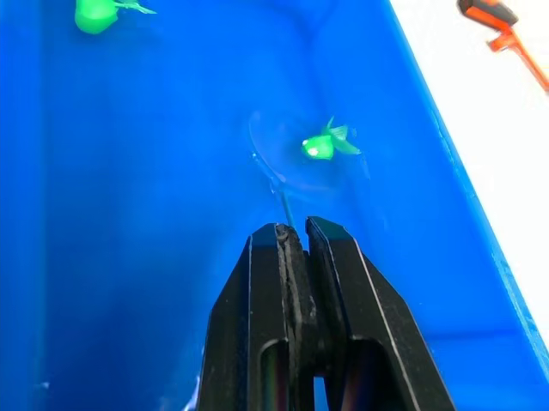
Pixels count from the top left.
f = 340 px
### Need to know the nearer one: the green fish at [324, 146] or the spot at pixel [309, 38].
The green fish at [324, 146]

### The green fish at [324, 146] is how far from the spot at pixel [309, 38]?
8.5 centimetres

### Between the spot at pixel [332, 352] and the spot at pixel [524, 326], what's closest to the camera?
The spot at pixel [332, 352]

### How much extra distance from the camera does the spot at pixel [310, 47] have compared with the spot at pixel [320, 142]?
3.2 centimetres

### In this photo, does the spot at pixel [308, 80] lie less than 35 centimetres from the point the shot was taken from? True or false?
True

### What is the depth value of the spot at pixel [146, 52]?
17.0 centimetres

